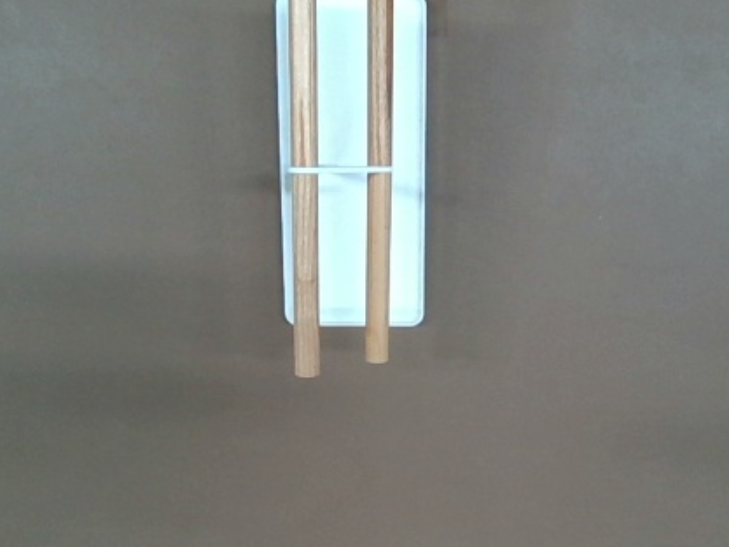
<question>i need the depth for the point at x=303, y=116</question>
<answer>Approximately 37.4cm</answer>
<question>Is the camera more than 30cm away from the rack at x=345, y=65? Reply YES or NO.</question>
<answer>YES</answer>
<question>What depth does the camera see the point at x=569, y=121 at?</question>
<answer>Approximately 49.5cm</answer>
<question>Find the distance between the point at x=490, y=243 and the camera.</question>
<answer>Approximately 51.1cm</answer>
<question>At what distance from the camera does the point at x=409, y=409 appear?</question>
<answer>Approximately 53.3cm</answer>
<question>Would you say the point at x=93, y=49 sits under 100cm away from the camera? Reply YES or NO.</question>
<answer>YES</answer>
